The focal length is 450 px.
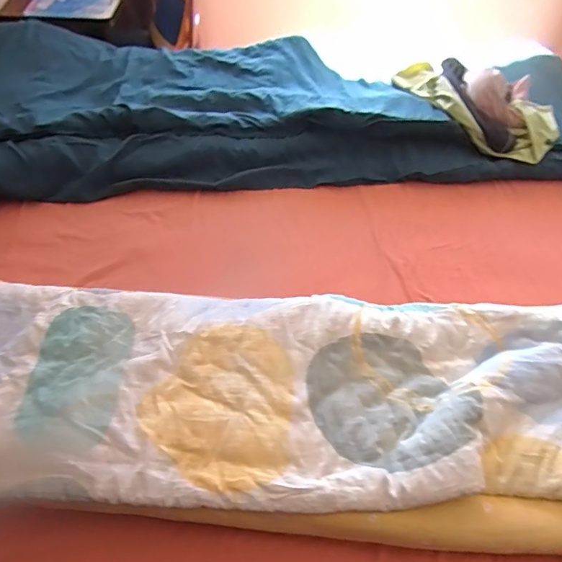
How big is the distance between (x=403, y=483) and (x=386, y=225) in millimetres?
683

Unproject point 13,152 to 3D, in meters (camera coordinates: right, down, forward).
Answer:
(-0.688, -0.326, 1.173)

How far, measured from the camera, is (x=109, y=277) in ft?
3.413

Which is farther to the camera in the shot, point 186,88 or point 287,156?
point 186,88

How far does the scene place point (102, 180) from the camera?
120.1 cm

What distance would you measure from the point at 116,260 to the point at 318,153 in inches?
24.61

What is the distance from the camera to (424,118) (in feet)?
4.405

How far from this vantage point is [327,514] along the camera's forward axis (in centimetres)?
64.7

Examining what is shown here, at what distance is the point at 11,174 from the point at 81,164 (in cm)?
18.0

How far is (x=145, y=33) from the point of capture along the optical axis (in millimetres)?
2182

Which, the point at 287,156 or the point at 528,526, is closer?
the point at 528,526

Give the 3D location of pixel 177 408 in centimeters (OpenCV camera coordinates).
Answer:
(-17.1, 21.2, 72.5)

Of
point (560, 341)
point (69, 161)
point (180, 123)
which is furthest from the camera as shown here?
point (180, 123)

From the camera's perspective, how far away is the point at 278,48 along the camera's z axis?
5.264 ft

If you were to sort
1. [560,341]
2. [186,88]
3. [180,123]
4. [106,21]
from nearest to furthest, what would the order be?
1. [560,341]
2. [180,123]
3. [186,88]
4. [106,21]

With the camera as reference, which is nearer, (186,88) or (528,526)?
(528,526)

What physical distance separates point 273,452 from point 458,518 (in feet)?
0.967

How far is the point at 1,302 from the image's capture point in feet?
2.809

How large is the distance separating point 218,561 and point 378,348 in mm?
446

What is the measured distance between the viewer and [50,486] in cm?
63.8

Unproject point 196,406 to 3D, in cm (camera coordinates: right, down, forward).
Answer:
(-14.0, 20.8, 72.5)

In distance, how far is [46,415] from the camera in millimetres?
708

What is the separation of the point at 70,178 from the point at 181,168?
28.8 cm
